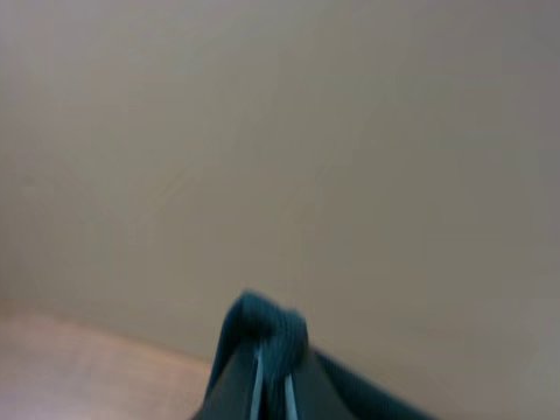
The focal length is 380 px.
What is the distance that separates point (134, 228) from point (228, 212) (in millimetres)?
139

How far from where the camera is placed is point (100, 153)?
485 millimetres

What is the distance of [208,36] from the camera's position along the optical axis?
40.9 centimetres

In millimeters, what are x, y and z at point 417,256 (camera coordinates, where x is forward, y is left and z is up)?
(478, -173, -58)

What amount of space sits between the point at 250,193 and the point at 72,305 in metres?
0.37

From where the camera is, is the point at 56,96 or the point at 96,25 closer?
the point at 96,25

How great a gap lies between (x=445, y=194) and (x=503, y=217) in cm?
7.5

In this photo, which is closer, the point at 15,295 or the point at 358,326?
the point at 358,326

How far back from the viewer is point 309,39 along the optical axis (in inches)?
15.54

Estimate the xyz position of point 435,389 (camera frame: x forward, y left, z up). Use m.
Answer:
(0.581, -0.240, -0.277)

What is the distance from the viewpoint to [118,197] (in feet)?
1.66

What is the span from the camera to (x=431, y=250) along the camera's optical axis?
1.549 feet

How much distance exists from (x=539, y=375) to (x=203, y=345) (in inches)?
19.77

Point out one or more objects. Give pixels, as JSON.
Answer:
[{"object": "black garment", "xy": [268, 321]}]

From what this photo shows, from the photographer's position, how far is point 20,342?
0.58 m

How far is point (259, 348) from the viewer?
79 millimetres

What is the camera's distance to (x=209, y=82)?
42.9cm

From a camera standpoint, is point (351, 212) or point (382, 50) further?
point (351, 212)
